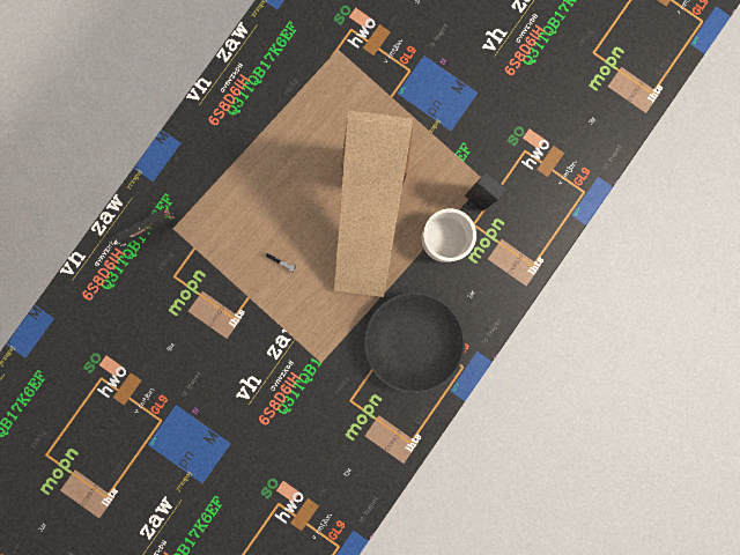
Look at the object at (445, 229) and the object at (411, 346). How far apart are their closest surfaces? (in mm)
44
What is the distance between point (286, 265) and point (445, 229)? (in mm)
206
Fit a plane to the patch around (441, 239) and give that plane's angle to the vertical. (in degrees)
90
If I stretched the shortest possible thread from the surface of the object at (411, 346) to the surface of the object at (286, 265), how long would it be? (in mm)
114
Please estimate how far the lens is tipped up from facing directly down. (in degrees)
2
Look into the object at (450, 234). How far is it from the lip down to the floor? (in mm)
42
